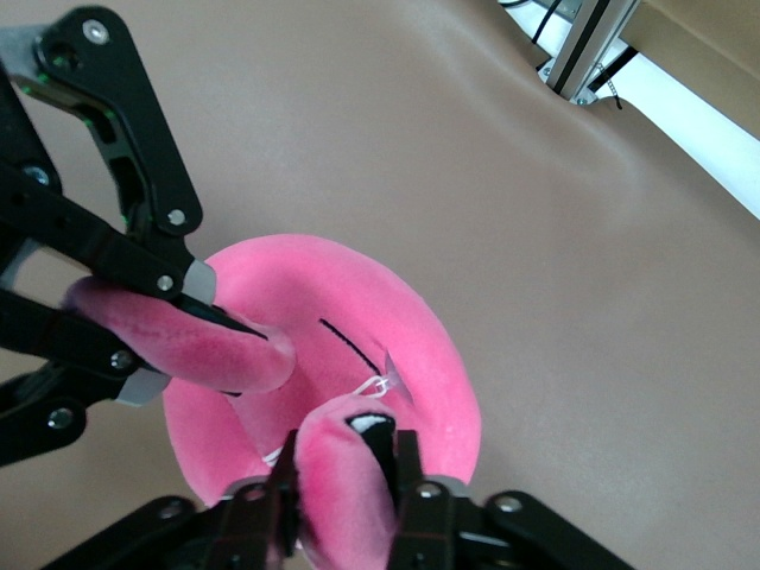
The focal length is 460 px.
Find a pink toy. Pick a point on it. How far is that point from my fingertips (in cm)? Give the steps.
Where the fingertips would meet: at (352, 454), depth ≈ 16.4 cm
Pink toy: at (354, 347), depth ≈ 18.6 cm
Forward = object depth - fingertip depth = 18.6 - 16.4 = 2.2 cm
Right of the fingertips ≈ -0.1 cm
Down from the fingertips ≈ -3.5 cm
Straight-line distance = √(forward² + right² + down²) = √(2.2² + (-0.1)² + (-3.5)²) = 4.1 cm
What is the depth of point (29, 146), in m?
0.12
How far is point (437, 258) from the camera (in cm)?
57.7
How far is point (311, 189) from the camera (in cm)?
60.3
